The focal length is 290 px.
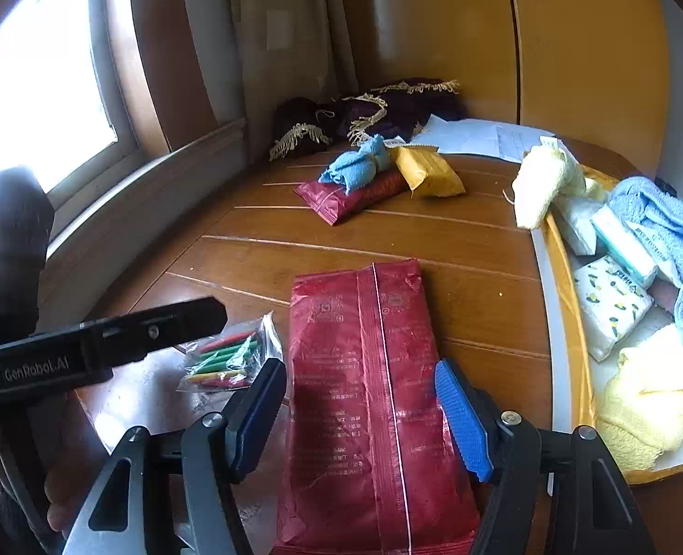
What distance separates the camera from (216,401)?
0.491 feet

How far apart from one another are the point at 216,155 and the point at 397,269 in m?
0.398

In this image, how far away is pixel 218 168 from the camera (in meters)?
0.434

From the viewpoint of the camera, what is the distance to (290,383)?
13.0 cm

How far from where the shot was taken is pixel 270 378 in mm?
101

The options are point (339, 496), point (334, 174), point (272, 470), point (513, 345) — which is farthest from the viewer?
point (334, 174)

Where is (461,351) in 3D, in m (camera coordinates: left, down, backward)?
(-0.067, 0.041, -0.147)

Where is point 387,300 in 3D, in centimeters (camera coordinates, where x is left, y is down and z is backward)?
(-2.5, 1.3, -15.5)

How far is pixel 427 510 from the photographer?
0.243 ft

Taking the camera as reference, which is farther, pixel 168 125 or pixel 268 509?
pixel 168 125

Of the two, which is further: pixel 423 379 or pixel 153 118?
pixel 153 118

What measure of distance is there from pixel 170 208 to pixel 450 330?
40.6 cm

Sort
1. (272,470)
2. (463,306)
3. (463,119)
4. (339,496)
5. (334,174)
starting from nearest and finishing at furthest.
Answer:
(339,496) < (272,470) < (463,306) < (334,174) < (463,119)

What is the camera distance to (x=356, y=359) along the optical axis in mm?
132

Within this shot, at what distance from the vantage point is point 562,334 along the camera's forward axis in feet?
0.426

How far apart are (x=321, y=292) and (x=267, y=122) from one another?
1.444 feet

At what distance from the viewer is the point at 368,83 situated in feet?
1.975

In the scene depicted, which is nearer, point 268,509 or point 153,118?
point 268,509

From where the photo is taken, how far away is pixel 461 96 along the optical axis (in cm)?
53.6

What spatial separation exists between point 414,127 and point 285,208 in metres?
0.317

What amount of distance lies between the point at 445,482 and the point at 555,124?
28.75 inches

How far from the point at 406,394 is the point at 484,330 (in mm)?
72

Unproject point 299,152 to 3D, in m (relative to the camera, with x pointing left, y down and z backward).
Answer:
(0.073, -0.213, -0.452)
